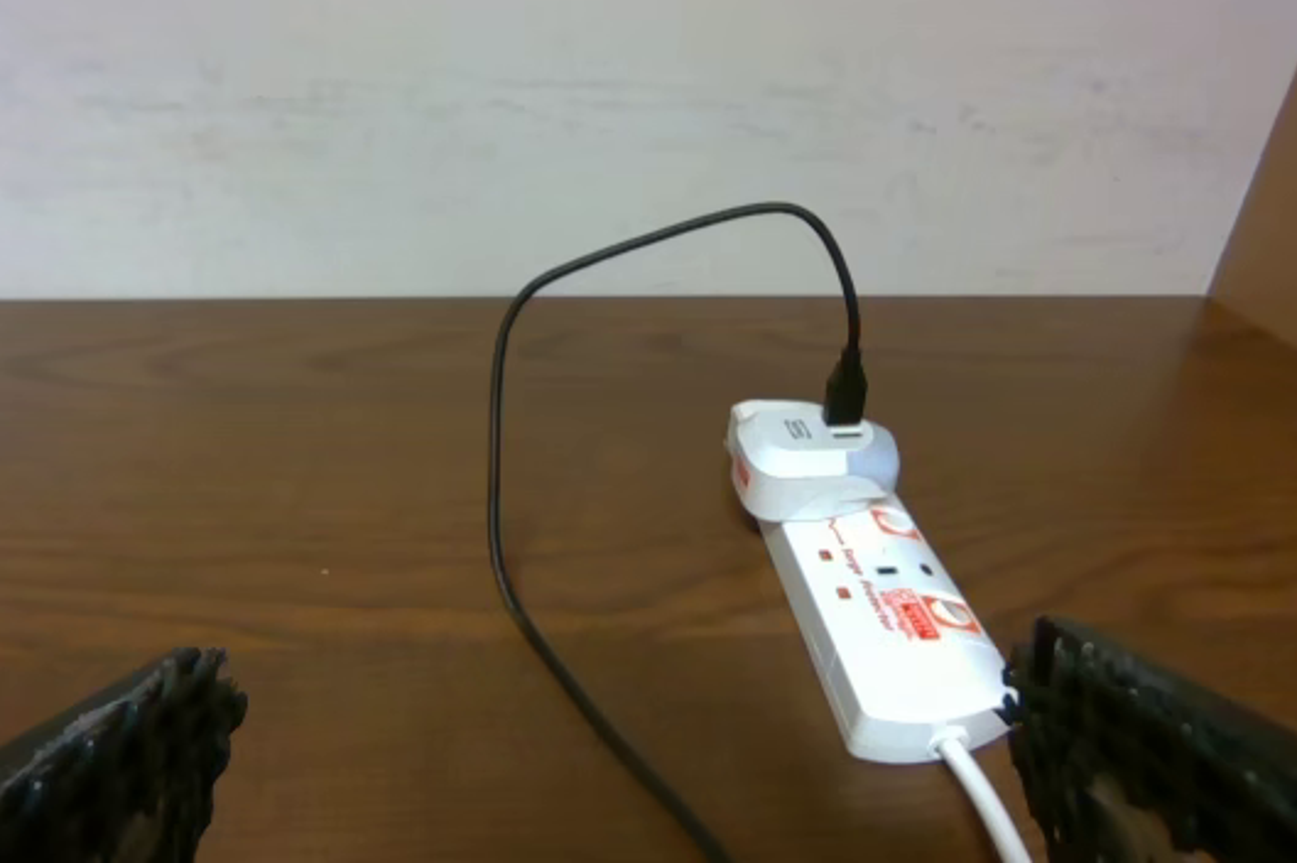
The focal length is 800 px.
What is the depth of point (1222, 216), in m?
0.623
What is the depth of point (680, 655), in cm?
31.2
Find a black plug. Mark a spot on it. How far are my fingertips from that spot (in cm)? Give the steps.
Where the fingertips would meet: pixel (594, 709), depth ≈ 9.5 cm
Black plug: pixel (844, 383), depth ≈ 34.5 cm
Ahead = object depth − fingertip depth = 34.5 − 9.5 = 25.0 cm
Right of the fingertips ≈ 10.8 cm
Down from the fingertips ≈ -4.9 cm
Straight-line distance = √(ahead² + right² + down²) = √(25.0² + 10.8² + (-4.9)²) = 27.7 cm
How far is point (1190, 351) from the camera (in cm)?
56.2
